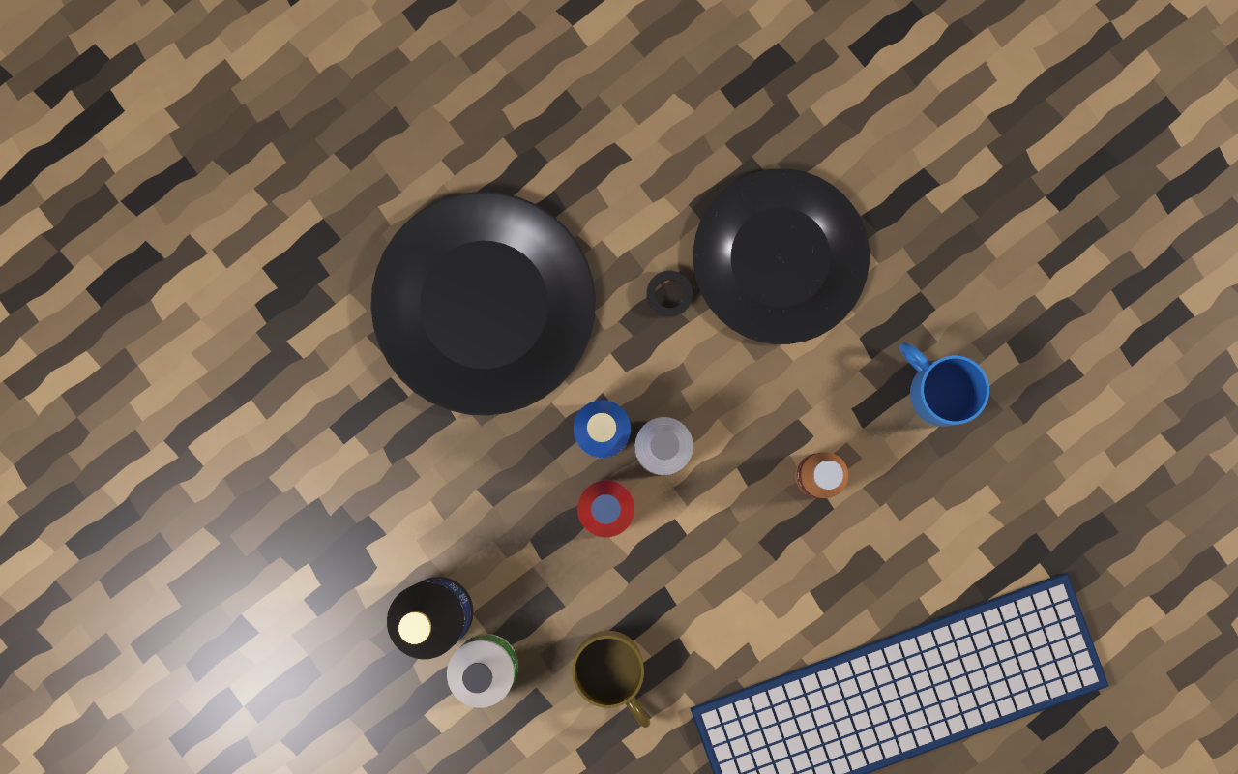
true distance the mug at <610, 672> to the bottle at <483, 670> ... 0.7 ft.
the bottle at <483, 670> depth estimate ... 7.8 ft.
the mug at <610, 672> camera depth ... 8.4 ft.
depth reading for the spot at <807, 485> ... 8.1 ft.
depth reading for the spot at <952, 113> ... 8.5 ft.
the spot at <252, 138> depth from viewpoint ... 8.5 ft.
